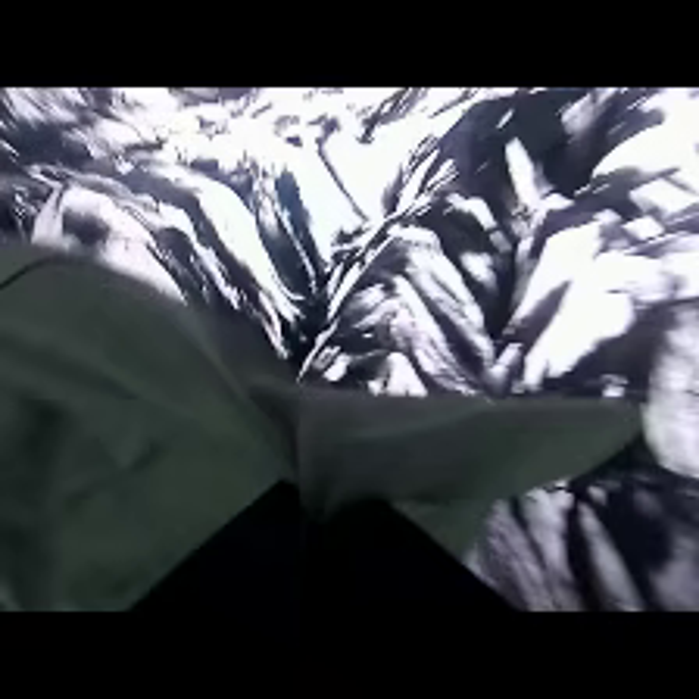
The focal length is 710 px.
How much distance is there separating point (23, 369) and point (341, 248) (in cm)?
18.0

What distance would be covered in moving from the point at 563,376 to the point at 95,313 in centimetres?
23.4

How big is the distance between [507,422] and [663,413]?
6.8 cm

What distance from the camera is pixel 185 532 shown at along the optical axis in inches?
14.75

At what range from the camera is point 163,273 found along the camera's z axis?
368 mm

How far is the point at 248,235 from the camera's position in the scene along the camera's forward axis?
0.356m

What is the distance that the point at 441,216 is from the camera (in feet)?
1.096

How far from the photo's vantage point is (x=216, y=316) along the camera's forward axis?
0.365 m

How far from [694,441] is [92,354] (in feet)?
0.961

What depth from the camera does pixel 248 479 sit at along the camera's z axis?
36.6cm

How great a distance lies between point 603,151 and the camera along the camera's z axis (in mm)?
318

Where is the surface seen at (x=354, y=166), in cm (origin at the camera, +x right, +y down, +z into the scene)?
(2.4, -10.5, 34.1)

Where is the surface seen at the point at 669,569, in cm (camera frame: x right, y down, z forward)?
(16.9, 8.4, 33.3)

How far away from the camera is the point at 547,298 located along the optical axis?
328 millimetres

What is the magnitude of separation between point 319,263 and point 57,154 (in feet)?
0.494

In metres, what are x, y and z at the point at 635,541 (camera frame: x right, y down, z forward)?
(0.155, 0.072, 0.335)

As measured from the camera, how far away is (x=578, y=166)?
320mm

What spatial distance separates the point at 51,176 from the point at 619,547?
0.339m
